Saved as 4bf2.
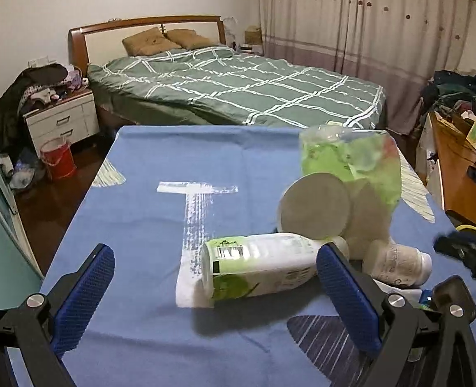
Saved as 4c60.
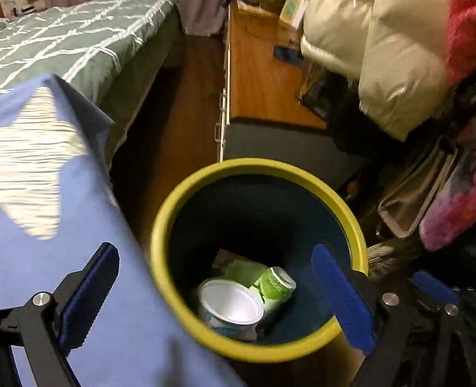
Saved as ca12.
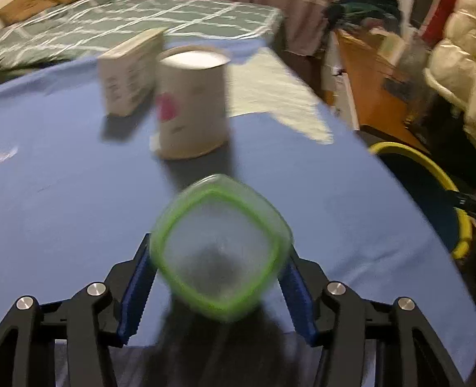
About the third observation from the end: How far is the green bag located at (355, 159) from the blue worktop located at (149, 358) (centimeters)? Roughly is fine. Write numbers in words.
Twenty-eight centimetres
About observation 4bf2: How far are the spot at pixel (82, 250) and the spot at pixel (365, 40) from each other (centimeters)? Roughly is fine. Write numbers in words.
Three hundred thirty centimetres
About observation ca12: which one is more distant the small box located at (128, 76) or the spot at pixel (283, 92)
The spot at pixel (283, 92)
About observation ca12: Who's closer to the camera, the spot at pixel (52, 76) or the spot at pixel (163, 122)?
The spot at pixel (163, 122)
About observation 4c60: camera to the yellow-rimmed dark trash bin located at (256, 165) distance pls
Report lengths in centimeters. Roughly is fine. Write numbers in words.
Thirty-one centimetres
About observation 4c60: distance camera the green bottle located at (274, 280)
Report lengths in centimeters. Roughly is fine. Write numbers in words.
Thirty-five centimetres
